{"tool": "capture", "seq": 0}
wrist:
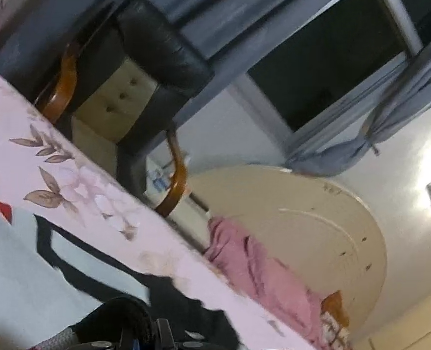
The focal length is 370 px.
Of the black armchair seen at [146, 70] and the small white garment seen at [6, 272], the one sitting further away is the black armchair.
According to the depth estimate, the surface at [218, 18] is 139 cm from the camera.
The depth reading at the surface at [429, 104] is 172 cm.
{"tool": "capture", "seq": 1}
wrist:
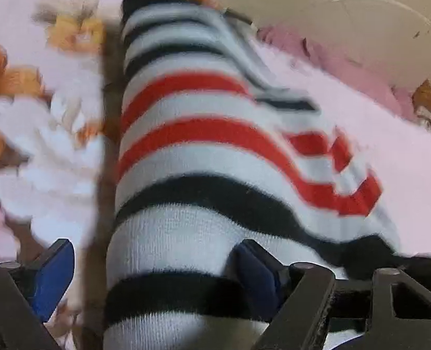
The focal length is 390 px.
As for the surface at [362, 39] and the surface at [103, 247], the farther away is the surface at [362, 39].
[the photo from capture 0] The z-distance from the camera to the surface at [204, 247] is 166 cm.
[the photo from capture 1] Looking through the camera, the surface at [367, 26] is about 179 cm away.
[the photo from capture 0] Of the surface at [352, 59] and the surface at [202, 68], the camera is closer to the surface at [202, 68].
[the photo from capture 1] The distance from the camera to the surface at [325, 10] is 169 cm.
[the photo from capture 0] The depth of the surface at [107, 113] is 128 cm.
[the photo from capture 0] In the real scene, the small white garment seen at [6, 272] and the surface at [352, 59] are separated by 191 cm, point to point.
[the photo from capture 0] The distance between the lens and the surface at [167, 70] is 132 cm.
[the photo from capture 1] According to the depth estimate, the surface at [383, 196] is 40 cm from the camera.
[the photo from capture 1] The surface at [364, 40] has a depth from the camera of 185 cm.
